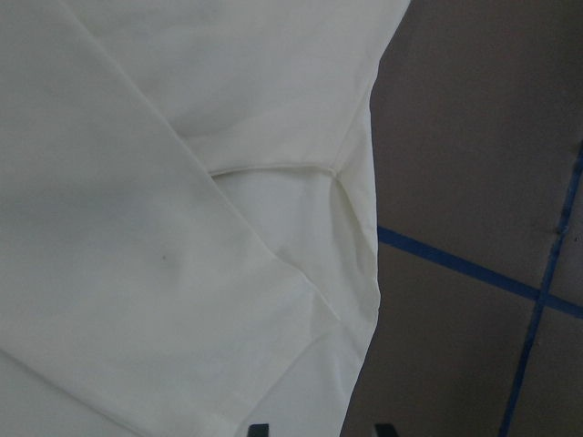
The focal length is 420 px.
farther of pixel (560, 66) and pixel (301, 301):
Pixel (560, 66)
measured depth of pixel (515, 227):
0.331 meters
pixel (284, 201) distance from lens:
0.249 meters
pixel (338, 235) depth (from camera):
0.264 meters
